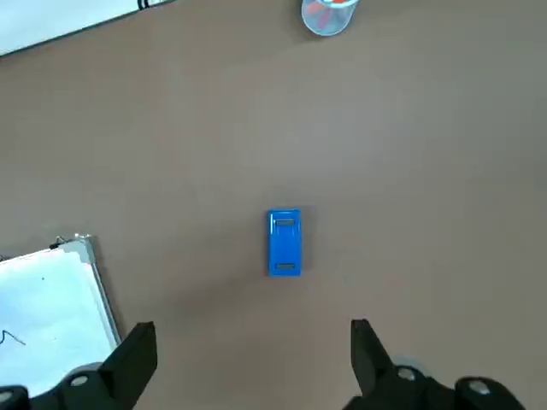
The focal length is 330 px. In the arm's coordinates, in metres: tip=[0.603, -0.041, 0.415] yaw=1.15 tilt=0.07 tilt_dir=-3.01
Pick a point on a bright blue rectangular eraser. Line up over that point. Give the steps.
Bright blue rectangular eraser: at (284, 221)
Going straight down, the gripper lands at: (278, 227)
Offset right in the picture: about 0.009 m
Offset up in the picture: about 0.009 m
Picture right, in the arm's axes = (cos(yaw), sin(yaw)) = (cos(1.15), sin(1.15)) = (0.408, 0.913)
Picture up, in the arm's axes = (-sin(yaw), cos(yaw)) = (-0.913, 0.408)
Move = offset right * picture right + offset up * picture up = 0.009 * (0.408, 0.913) + 0.009 * (-0.913, 0.408) = (-0.005, 0.012) m
New position = tip + move = (0.603, -0.041) + (-0.005, 0.012) = (0.598, -0.029) m
Distance to move = sqrt((-0.005)^2 + 0.012^2) = 0.013 m
Lined up to begin with (within 0.02 m)? 0.013 < 0.02, so yes
